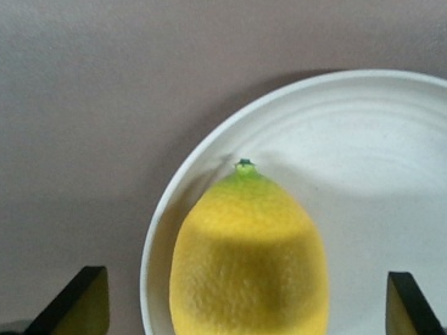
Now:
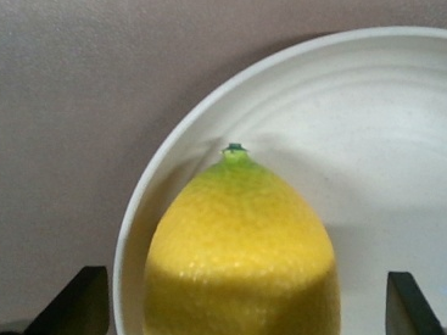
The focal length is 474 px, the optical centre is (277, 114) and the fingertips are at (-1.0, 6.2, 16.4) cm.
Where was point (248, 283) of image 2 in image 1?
[258, 270]
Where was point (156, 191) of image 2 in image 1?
[179, 197]
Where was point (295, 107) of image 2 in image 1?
[292, 130]
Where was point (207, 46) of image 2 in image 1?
[221, 78]
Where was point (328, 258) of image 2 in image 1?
[319, 253]
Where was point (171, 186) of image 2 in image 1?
[191, 193]
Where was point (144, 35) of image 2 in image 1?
[168, 68]
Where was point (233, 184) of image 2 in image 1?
[245, 192]
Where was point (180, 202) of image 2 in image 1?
[203, 206]
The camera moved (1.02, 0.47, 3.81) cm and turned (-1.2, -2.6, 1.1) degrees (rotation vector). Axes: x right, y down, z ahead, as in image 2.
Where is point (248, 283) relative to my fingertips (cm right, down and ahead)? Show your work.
In image 1: (258, 270)
Lens distortion: small
Corrected for the turn = (258, 270) rotated by (1.2, 2.6, -1.1) degrees = (282, 259)
Shift in x = 282 − 248 = 34 px
Pixels from centre = 282 − 277 = 5 px
Depth = (focal length × move right − pixels from centre × move ahead) / shift = (474 × 1.02 − 5 × 3.81) / 34 = (483.48 − 19.05) / 34 = 464.43 / 34 = 13.7 cm
Right of the camera = (x − centre x) × depth / focal length = (248 − 277) × 13.7 / 474 = -0.8 cm
Down from the camera = (y − centre y) × depth / focal length = (283 − 114) × 13.7 / 474 = 4.9 cm
Offset = (right, down, depth) − fingertips = (-0.8, 4.9, 13.7) − (-1.0, 6.2, 16.4) = (0.2, -1.3, -2.7) cm
Between the fingers? maybe
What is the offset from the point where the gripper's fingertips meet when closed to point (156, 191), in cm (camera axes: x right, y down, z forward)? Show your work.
In image 1: (179, 197)
Lens distortion: small
Corrected for the turn = (179, 197) rotated by (1.2, 2.6, -1.1) degrees = (203, 188)
Shift in x = 203 − 156 = 47 px
Pixels from centre = 203 − 277 = -74 px
Depth = (focal length × move right − pixels from centre × move ahead) / shift = (474 × 1.02 − (-74) × 3.81) / 47 = (483.48 − (-281.94)) / 47 = 765.42 / 47 = 16.3 cm
Right of the camera = (x − centre x) × depth / focal length = (156 − 277) × 16.3 / 474 = -4.2 cm
Down from the camera = (y − centre y) × depth / focal length = (191 − 114) × 16.3 / 474 = 2.6 cm
Offset = (right, down, depth) − fingertips = (-4.2, 2.6, 16.3) − (-1.0, 6.2, 16.4) = (-3.2, -3.6, -0.1) cm
Between the fingers? no
